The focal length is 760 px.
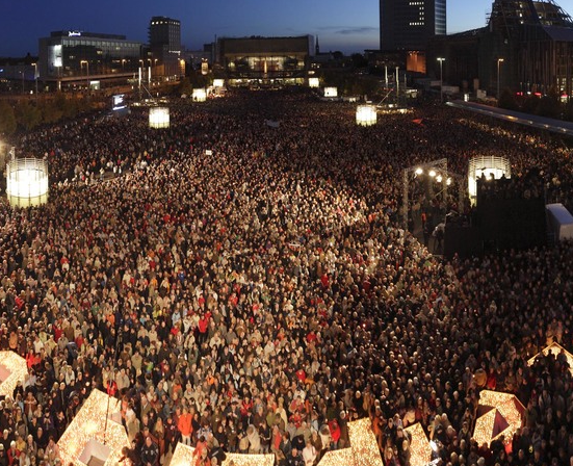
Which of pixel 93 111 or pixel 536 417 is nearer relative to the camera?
pixel 536 417

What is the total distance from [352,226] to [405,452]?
1319cm

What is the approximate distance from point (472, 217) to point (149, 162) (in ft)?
55.0

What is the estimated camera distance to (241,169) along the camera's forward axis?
104 ft

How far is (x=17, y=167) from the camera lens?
25.7 m

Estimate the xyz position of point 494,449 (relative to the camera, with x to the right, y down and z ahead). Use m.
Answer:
(2.87, 2.99, 10.61)

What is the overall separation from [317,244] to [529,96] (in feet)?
170

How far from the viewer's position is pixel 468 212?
24.8 meters

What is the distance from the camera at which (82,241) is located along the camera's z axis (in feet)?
69.9

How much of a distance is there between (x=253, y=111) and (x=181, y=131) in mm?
16193

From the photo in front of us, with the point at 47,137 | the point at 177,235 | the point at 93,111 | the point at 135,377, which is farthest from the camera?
the point at 93,111

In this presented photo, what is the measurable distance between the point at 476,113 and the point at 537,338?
45239mm

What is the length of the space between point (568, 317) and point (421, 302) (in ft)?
10.5

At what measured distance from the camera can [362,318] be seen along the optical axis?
16.2 meters

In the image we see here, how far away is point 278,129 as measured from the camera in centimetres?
4617

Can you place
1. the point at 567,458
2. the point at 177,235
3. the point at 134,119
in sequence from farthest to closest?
the point at 134,119 > the point at 177,235 > the point at 567,458

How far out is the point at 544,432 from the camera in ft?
35.6

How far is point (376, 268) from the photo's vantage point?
787 inches

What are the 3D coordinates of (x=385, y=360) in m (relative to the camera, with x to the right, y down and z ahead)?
(1.76, 2.27, 13.65)

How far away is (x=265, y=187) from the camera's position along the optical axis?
28202 millimetres

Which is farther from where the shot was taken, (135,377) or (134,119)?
(134,119)

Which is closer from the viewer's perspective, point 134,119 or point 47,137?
point 47,137

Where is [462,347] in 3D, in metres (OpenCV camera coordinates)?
(3.29, 2.16, 14.39)
